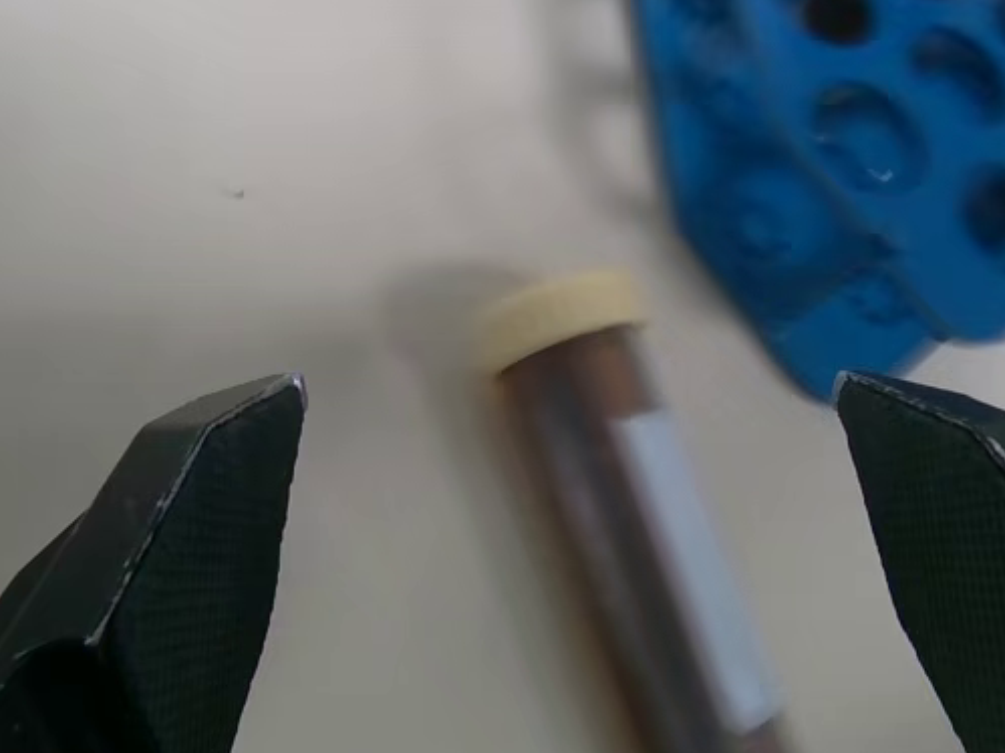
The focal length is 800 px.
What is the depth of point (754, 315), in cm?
19.5
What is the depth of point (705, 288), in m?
0.198
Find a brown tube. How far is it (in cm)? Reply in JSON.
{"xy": [589, 421], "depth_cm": 15.3}
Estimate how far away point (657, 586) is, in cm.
14.7
